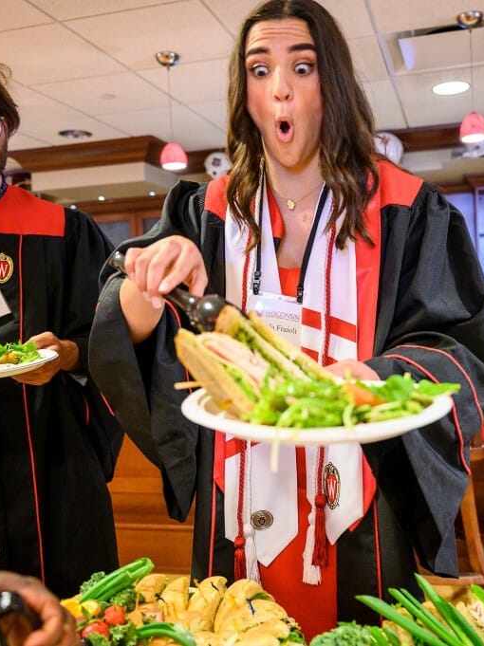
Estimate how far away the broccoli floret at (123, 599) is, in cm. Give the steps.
Opposite edges: (109, 599), (137, 599)
Real size ~ 4.6 cm
Apparent size = 137 - 109 = 28 px
Focal length ~ 630 px
Distance from the camera = focal length * real size / apparent size = 630 * 4.6 / 28 = 103.5 cm
